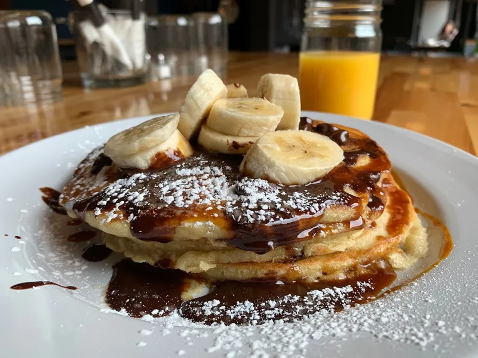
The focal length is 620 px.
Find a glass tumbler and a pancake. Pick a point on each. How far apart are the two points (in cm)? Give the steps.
Glass tumbler: at (110, 49), depth ≈ 53.7 cm
Pancake: at (251, 214), depth ≈ 24.0 cm
Offset in the image plane ≈ 17.1 cm
Depth offset = 53.7 - 24.0 = 29.7 cm
Distance = sqrt(offset in the image plane^2 + depth offset^2) = sqrt(17.1^2 + 29.7^2) = 34.3 cm
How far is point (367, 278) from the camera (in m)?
0.258
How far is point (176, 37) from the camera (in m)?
0.654
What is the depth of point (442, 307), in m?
0.214
